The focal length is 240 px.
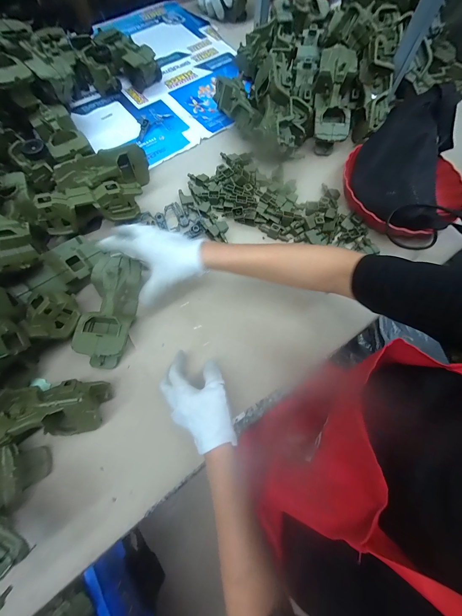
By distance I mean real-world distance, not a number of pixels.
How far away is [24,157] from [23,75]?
17.7cm

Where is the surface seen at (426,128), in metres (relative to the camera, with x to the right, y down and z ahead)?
(0.359, -0.330, 0.442)

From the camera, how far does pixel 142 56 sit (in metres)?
0.592

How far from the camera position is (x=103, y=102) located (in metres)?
0.633

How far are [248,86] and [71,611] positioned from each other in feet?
4.086

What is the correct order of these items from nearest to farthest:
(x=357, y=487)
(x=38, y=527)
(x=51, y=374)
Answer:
(x=357, y=487)
(x=38, y=527)
(x=51, y=374)

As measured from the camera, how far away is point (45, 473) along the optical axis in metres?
0.341

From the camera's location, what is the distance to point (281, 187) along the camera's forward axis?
0.529 m

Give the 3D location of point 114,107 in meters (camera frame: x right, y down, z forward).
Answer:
(-0.302, -0.519, 0.621)

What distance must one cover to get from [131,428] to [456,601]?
0.378m

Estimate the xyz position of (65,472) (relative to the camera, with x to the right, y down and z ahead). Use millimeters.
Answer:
(-241, 239, 350)

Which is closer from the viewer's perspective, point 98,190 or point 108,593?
point 98,190

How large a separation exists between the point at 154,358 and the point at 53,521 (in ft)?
0.793

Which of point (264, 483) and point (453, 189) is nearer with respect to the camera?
point (264, 483)

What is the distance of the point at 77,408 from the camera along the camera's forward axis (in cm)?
32.7

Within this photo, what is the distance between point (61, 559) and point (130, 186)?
588 millimetres

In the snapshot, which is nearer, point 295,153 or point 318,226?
point 318,226

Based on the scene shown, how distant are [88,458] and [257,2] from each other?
1.166 meters

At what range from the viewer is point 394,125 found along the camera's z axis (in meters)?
0.476

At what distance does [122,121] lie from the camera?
0.615 meters

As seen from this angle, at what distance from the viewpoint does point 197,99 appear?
644 mm

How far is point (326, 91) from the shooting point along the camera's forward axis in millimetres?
532

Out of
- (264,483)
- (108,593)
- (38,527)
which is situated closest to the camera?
(264,483)
